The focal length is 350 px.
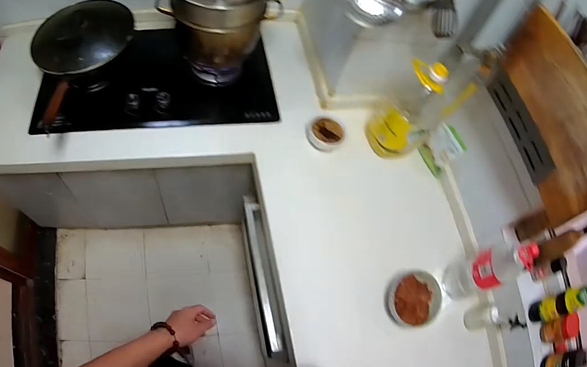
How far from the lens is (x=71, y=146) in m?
0.816

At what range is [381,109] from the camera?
1.033 m

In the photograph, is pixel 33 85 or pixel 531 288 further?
pixel 33 85

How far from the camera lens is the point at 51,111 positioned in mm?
662

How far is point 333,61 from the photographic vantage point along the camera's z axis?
3.352 ft

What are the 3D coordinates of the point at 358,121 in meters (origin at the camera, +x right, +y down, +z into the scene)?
(0.197, -0.183, 1.028)

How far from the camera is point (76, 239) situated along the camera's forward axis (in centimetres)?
141.6

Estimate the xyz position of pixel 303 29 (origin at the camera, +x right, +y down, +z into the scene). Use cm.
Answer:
(4.5, -55.5, 117.5)

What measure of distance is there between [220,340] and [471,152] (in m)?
1.225

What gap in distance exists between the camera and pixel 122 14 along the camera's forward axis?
0.827 meters

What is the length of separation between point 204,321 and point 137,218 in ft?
2.845

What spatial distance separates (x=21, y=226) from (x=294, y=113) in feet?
4.081

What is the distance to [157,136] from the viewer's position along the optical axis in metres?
0.899

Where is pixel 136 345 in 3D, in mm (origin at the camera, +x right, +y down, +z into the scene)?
(-243, 270, 478)

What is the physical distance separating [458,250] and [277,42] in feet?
2.937

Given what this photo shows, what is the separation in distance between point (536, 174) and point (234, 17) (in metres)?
0.823

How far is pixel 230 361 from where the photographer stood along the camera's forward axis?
53.42 inches

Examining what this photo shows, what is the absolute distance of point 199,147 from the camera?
37.08 inches

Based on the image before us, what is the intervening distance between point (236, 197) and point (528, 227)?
0.984 meters
